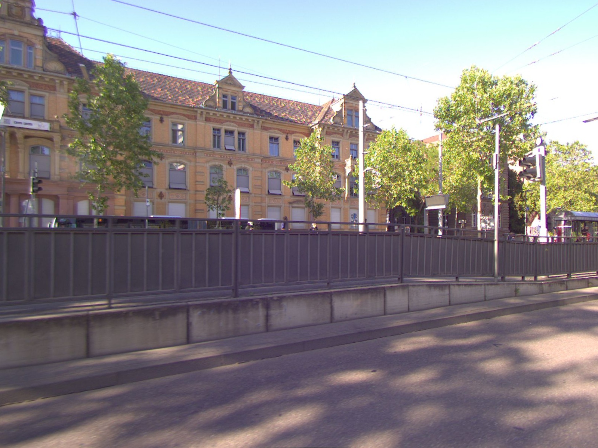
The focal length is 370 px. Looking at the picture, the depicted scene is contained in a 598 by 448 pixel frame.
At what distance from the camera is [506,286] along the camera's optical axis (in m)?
7.24

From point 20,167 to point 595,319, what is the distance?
37.6 meters

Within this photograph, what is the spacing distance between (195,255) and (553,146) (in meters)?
63.4

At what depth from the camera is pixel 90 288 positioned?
395cm

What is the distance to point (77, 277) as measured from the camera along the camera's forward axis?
3.91 metres

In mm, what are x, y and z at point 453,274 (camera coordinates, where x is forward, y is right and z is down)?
(6741, 2883, 897)

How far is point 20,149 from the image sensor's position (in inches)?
1209

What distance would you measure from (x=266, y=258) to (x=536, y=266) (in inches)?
259

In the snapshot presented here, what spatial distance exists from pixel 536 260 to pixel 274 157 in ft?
124

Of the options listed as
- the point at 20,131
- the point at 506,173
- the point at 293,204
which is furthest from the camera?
the point at 506,173

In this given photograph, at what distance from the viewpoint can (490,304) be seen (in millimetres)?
6473

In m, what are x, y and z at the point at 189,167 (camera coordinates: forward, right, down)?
(39.41, -11.60, -5.73)

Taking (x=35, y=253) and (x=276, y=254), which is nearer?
(x=35, y=253)

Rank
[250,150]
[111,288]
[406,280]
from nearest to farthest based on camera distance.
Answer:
1. [111,288]
2. [406,280]
3. [250,150]

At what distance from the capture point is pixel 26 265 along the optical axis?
3.70 meters

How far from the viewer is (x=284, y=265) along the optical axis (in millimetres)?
5087

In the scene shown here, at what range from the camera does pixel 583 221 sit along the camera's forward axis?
114 feet

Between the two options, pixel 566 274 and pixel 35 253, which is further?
pixel 566 274

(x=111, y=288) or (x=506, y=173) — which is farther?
(x=506, y=173)

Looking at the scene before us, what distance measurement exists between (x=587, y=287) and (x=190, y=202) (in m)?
36.2

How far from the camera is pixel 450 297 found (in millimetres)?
6436

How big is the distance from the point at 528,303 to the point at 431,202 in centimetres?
1732

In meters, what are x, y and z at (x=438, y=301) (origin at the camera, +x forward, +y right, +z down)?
(6.30, 2.44, 1.29)
